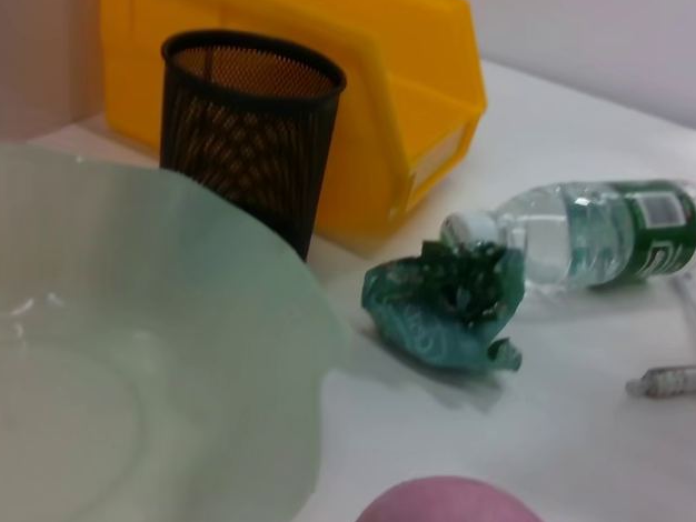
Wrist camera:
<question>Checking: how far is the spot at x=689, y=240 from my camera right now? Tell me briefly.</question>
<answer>38.7 centimetres, roughly.</answer>
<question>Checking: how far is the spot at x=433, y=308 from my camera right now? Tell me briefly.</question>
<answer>30.8 centimetres, roughly.</answer>
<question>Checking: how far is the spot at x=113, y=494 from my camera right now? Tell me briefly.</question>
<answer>22.6 centimetres, roughly.</answer>
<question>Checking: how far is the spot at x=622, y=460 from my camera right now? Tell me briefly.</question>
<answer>28.9 centimetres, roughly.</answer>
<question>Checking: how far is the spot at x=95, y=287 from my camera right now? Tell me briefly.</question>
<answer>29.1 centimetres, roughly.</answer>
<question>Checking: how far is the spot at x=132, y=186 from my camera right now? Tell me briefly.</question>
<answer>28.7 centimetres, roughly.</answer>
